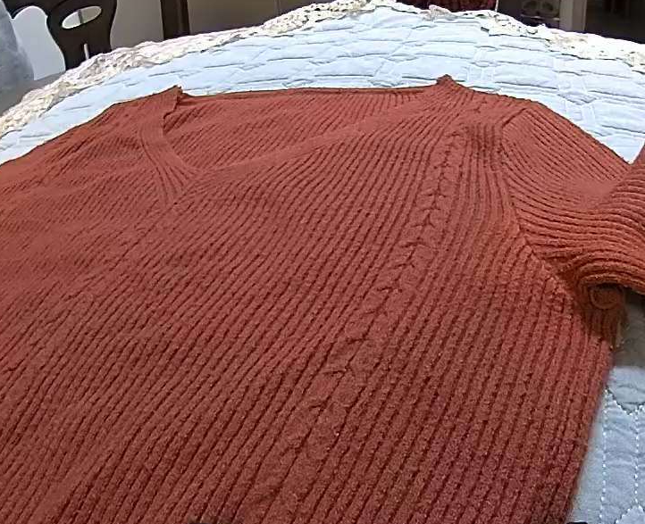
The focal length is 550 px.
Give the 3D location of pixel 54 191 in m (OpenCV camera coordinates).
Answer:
(-0.150, -0.046, 0.282)

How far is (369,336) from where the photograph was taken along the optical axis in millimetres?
153

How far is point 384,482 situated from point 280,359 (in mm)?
49

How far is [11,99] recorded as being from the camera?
68.6cm

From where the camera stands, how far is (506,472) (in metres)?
0.112

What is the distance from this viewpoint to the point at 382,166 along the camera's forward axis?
23.8cm

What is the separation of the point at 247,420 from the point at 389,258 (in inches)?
3.00

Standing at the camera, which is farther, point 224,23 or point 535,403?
point 224,23

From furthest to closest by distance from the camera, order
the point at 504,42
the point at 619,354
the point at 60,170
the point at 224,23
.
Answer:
the point at 224,23 → the point at 504,42 → the point at 60,170 → the point at 619,354

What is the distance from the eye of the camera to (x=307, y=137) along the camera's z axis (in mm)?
285

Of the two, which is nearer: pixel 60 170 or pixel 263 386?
pixel 263 386

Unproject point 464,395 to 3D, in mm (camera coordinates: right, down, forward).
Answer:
(36, 33, 131)

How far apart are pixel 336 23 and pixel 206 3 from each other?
29.31 inches

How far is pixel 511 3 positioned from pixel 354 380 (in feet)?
3.340

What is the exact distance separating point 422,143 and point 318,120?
0.072 meters

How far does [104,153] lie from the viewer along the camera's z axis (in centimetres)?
31.1

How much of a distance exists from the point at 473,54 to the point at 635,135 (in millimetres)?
173

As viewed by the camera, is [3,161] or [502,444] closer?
[502,444]

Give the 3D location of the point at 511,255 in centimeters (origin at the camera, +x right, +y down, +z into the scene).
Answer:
(6.0, -0.4, 17.1)

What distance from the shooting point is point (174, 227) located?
22.6cm

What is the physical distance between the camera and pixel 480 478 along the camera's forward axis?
112 mm

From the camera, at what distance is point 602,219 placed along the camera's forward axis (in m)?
0.163

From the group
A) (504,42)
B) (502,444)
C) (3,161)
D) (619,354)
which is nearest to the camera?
(502,444)
